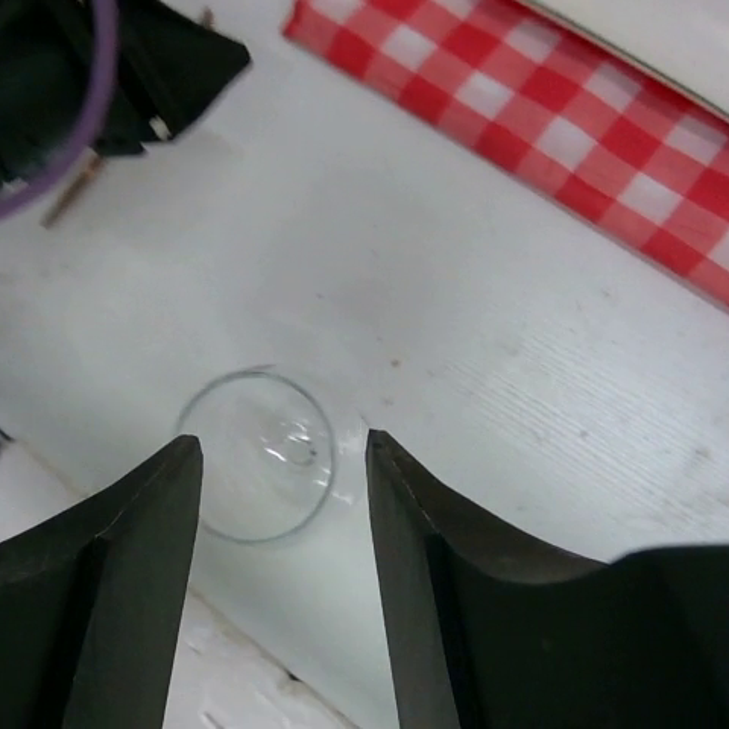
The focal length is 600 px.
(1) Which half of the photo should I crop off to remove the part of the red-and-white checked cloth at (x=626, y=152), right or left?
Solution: right
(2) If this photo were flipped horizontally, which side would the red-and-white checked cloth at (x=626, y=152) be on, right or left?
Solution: left
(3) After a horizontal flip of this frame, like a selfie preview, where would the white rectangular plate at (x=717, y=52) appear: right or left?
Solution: left
